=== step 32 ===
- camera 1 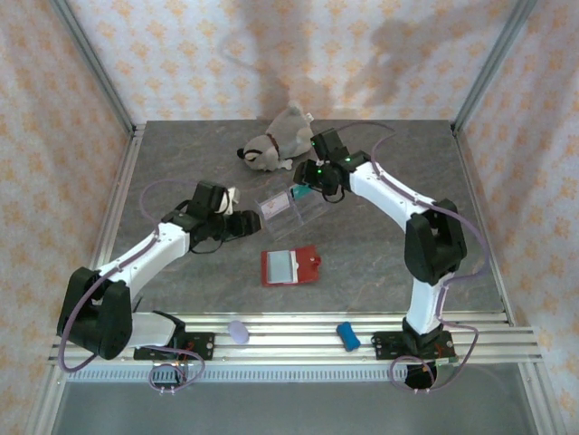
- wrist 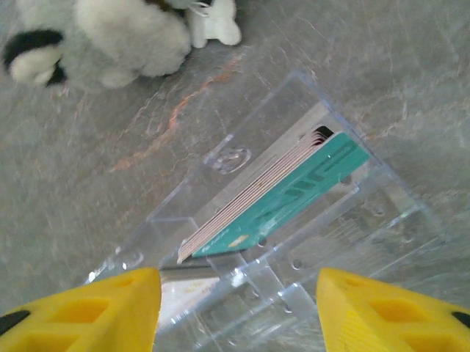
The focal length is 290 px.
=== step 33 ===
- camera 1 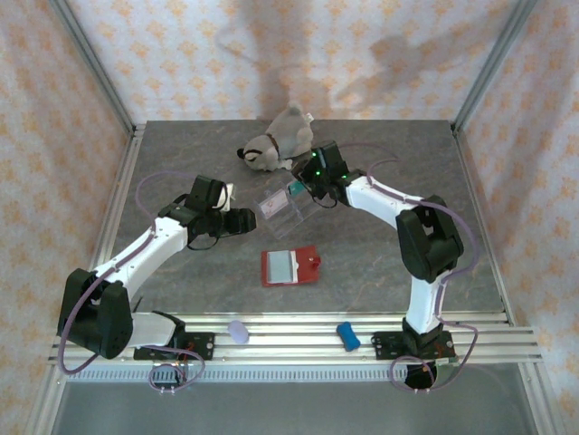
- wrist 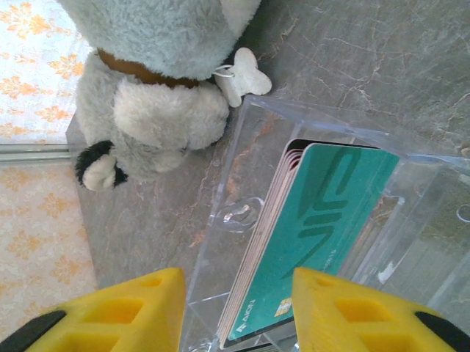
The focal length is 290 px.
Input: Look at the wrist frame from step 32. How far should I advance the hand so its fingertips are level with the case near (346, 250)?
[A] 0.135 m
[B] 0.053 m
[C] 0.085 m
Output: [C] 0.085 m
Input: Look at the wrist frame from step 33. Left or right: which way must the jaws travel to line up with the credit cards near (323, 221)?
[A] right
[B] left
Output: [A] right
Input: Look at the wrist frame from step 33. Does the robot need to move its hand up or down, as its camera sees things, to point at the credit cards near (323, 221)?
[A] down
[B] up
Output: [B] up
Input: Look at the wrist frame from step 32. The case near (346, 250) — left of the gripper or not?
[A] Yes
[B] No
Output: [B] No
